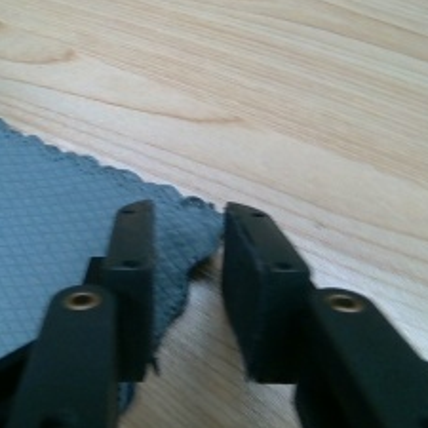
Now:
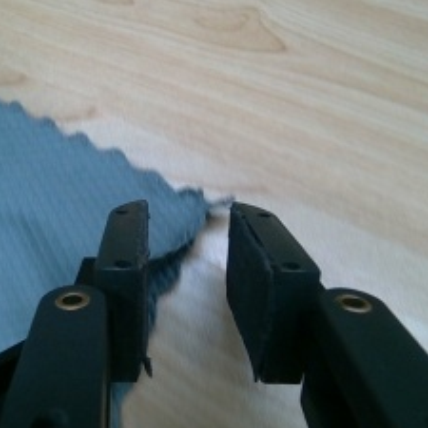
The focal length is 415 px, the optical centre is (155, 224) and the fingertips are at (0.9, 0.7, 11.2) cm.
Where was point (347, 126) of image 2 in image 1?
[316, 63]
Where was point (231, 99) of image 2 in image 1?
[205, 41]
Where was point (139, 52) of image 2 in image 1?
[115, 0]
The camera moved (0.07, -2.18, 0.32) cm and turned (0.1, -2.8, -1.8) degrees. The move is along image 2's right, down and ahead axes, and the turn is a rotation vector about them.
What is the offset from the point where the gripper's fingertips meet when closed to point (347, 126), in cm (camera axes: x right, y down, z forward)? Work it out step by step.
Same point in image 1: (316, 63)
Lens distortion: small
With the camera's turn undone = (316, 63) rotated by (-0.1, 2.8, 1.8) degrees = (345, 66)
Shift in y = 66 - 126 = -60 px
Pixels from centre = 66 - 224 = -158 px
Depth = (focal length * move down - pixels from centre * move ahead) / shift = (415 * (-2.18) - (-158) * 0.32) / (-60) = (-904.7 - (-50.56)) / (-60) = -854.14 / (-60) = 14.2 cm
Right of the camera = (x - centre x) * depth / focal length = (347 - 155) * 14.2 / 415 = 6.6 cm
Down from the camera = (y - centre y) * depth / focal length = (126 - 224) * 14.2 / 415 = -3.4 cm
From the fingertips = (right, down, depth) - fingertips = (6.6, -3.4, 14.2) - (0.9, 0.7, 11.2) = (5.7, -4.1, 3.0) cm
Would closing now pinch that exact spot? no
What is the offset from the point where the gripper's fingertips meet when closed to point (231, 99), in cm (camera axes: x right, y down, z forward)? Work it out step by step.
Same point in image 1: (205, 41)
Lens distortion: small
With the camera's turn undone = (205, 41) rotated by (-0.1, 2.8, 1.8) degrees = (231, 42)
Shift in y = 42 - 99 = -57 px
Pixels from centre = 42 - 224 = -182 px
Depth = (focal length * move down - pixels from centre * move ahead) / shift = (415 * (-2.18) - (-182) * 0.32) / (-57) = (-904.7 - (-58.24)) / (-57) = -846.46 / (-57) = 14.9 cm
Right of the camera = (x - centre x) * depth / focal length = (231 - 155) * 14.9 / 415 = 2.7 cm
Down from the camera = (y - centre y) * depth / focal length = (99 - 224) * 14.9 / 415 = -4.5 cm
From the fingertips = (right, down, depth) - fingertips = (2.7, -4.5, 14.9) - (0.9, 0.7, 11.2) = (1.8, -5.2, 3.7) cm
Would closing now pinch that exact spot? no
